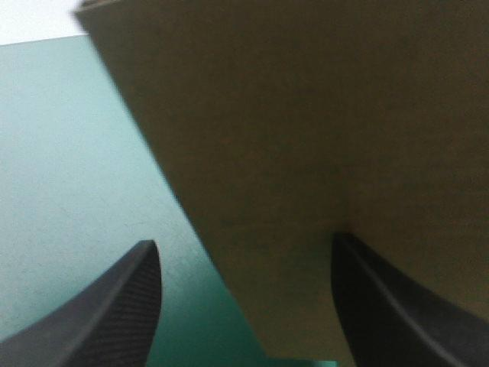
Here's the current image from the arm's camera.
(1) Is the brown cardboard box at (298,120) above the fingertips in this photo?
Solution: Yes.
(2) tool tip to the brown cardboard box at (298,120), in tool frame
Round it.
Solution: 1 cm right; 5 cm up; 1 cm back.
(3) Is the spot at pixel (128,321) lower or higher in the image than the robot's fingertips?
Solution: Lower.
